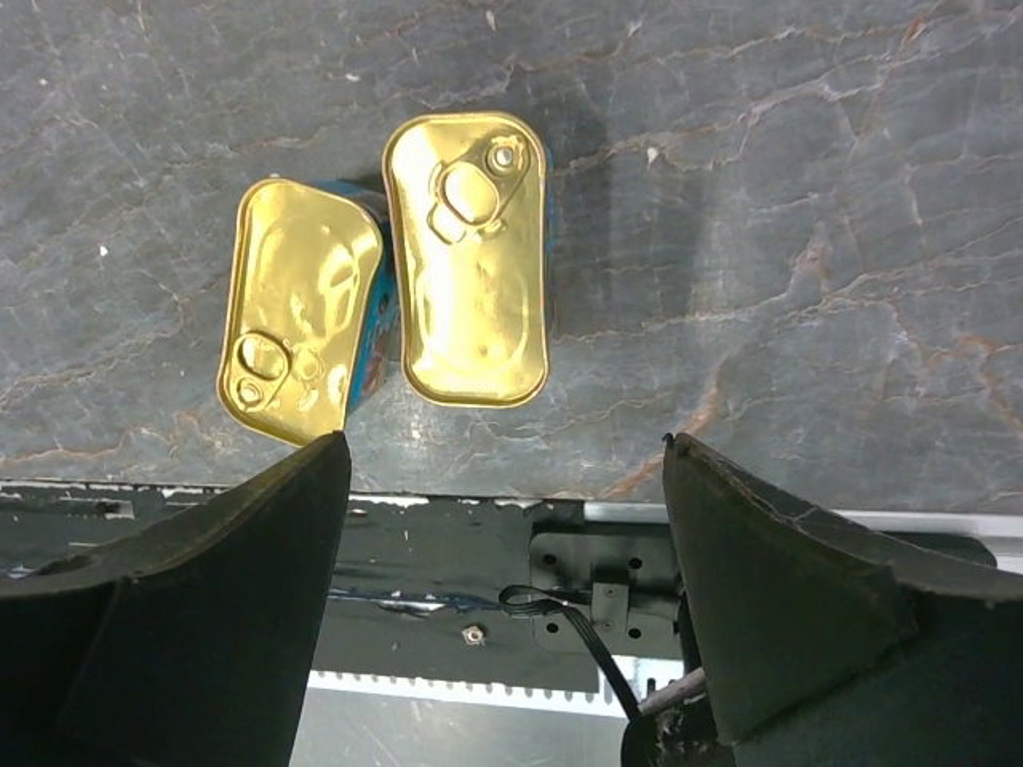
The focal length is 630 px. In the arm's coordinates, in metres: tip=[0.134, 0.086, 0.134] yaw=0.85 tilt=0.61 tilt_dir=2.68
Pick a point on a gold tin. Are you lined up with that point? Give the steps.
Gold tin: pixel (464, 174)
Going straight down, the gripper lands at: (544, 366)
Gap right in the image: about -0.028 m
Gap up in the image: about 0.065 m
Image right, in the arm's axes = (cos(yaw), sin(yaw)) = (cos(0.85), sin(0.85)) = (0.660, 0.751)
Image up, in the arm's axes = (-sin(yaw), cos(yaw)) = (-0.751, 0.660)
Move = gap right * image right + gap up * image up = -0.028 * (0.660, 0.751) + 0.065 * (-0.751, 0.660) = (-0.067, 0.022) m
Target = tip + move = (0.134, 0.086) + (-0.067, 0.022) = (0.067, 0.108) m
Length of the move = sqrt((-0.067)^2 + 0.022^2) = 0.071 m
Lined up (within 0.02 m)? 0.071 >= 0.02, so no
